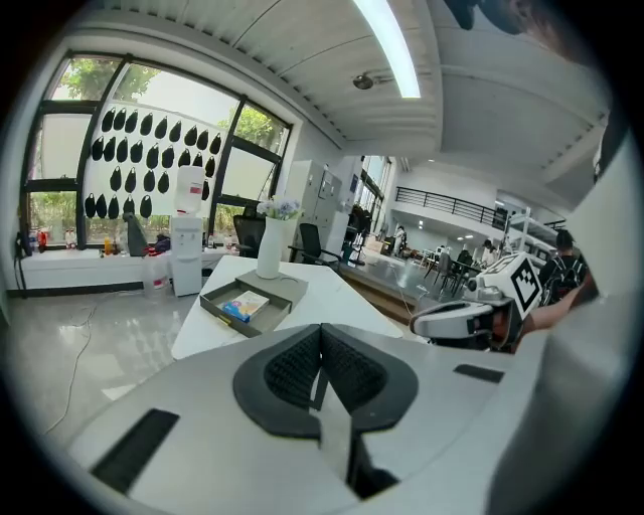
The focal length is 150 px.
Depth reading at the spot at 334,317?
0.52m.
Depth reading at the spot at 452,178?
4.09m.
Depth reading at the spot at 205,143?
1.39m.
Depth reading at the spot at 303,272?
0.89m.
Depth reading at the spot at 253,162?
2.01m.
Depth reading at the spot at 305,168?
1.98m.
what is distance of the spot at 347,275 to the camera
2.77m.
